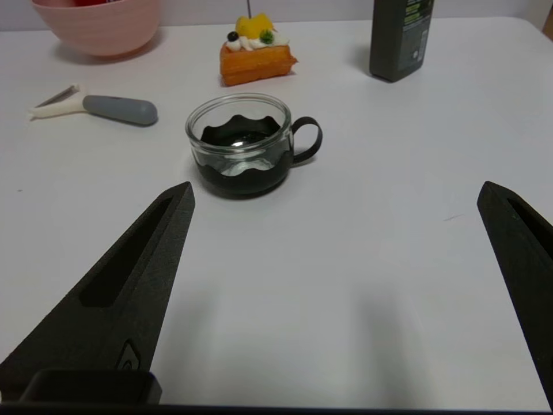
Operator: I wonder if the surface at x=325, y=317 is further away from the camera than the surface at x=118, y=357. Write 1 for yes and 0 for no.
Robot: 1
Operator: Estimate, in the real 3D scene, the distance from the surface at x=258, y=336 to the surface at x=476, y=117. Roughly is fine.
Robot: 29cm.
Operator: When you look at this photo, can you tell me which of the two, the surface at x=476, y=117 or the surface at x=476, y=241, is positioned farther away from the camera that took it?
Robot: The surface at x=476, y=117.
Operator: Which is closest to the camera between the surface at x=101, y=185 and the surface at x=514, y=89?
Robot: The surface at x=101, y=185.
Operator: distance from camera to the surface at x=258, y=336? Roughly is fine.
Robot: 21cm.
Operator: what's the real distance the surface at x=476, y=241 to the surface at x=118, y=357
Roughly is fine.
Robot: 23cm.
